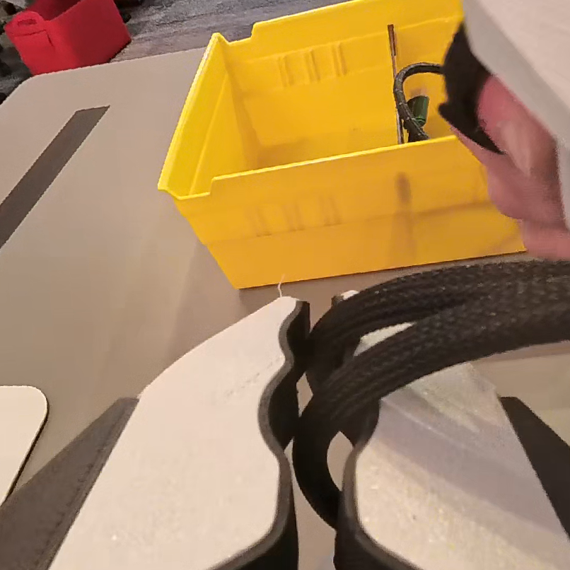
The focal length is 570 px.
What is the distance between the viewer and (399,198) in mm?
335

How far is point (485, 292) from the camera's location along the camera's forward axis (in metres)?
0.076

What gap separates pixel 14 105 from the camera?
0.807m

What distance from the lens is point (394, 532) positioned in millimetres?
68
